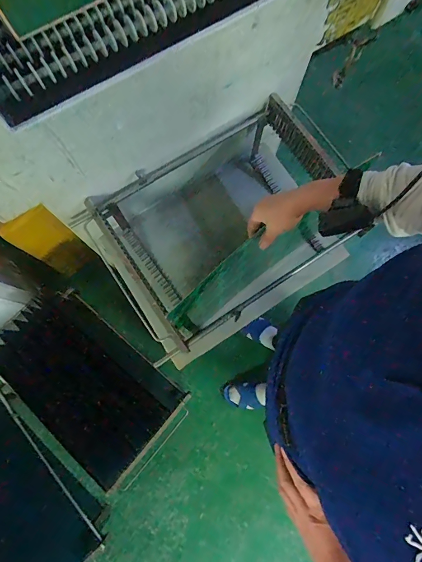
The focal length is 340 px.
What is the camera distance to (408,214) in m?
0.463

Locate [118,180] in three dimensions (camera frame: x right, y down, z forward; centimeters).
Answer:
(-23.0, -25.1, 84.3)

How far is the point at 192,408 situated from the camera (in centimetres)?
144.0

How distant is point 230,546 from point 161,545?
279 millimetres

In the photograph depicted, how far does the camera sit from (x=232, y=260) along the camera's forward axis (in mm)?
1011

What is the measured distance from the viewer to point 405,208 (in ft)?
1.489

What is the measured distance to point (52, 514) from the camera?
1.149m

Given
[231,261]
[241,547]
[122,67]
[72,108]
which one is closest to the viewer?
[72,108]

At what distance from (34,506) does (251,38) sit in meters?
1.496

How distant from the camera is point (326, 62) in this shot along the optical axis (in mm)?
1135

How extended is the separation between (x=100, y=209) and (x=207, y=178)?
1.227 ft

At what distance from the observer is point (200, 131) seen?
0.899 m

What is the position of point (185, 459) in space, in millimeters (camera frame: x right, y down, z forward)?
(-106, 744, 1410)

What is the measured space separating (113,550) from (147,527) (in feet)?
0.484

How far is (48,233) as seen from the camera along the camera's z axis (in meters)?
1.264

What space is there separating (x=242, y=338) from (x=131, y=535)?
2.927 ft

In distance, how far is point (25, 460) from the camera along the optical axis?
120.5 centimetres

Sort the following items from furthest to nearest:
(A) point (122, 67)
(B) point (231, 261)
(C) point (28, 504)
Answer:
(C) point (28, 504)
(B) point (231, 261)
(A) point (122, 67)

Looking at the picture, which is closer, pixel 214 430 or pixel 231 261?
pixel 231 261

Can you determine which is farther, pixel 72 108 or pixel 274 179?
pixel 274 179

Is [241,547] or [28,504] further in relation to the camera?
[241,547]

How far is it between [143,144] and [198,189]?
324 mm

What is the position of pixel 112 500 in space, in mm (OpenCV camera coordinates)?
(-390, 868, 1340)
